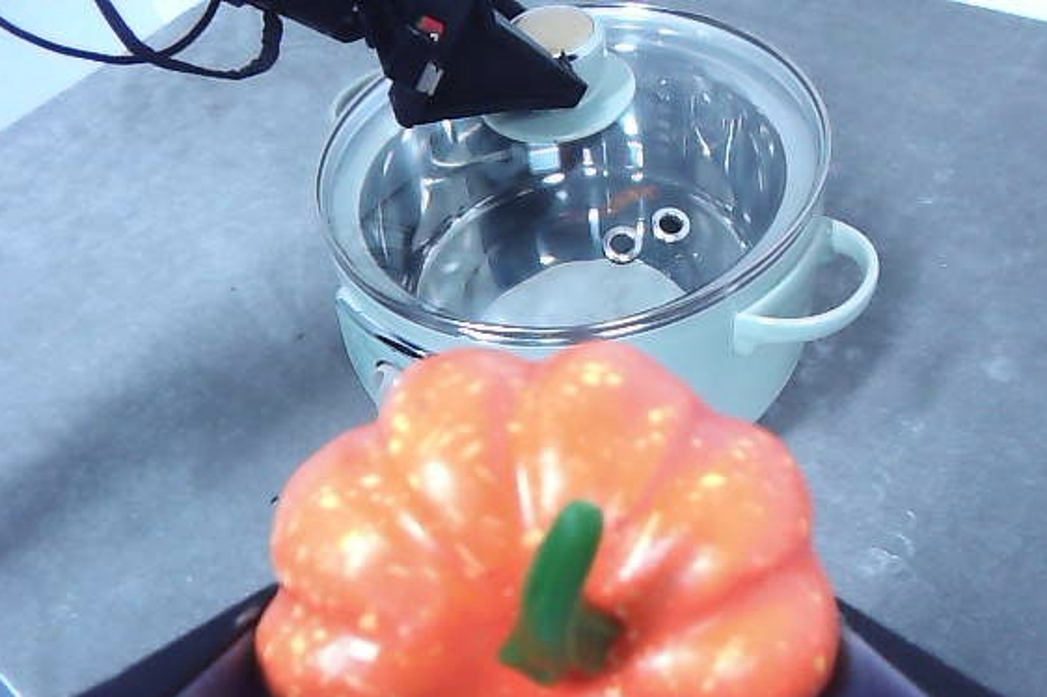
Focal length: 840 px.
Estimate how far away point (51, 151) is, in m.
0.687
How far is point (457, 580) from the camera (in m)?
0.092
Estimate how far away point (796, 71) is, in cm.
40.3
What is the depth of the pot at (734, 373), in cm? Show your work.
Physical size ≈ 25.0 cm
Opposite edges: (314, 196), (830, 216)
Size in pixels = √((830 − 314)² + (216 − 196)²) = 516 px
Distance = focal length × physical size ÷ size in pixels = 840 × 25.0 ÷ 516 = 40.7 cm
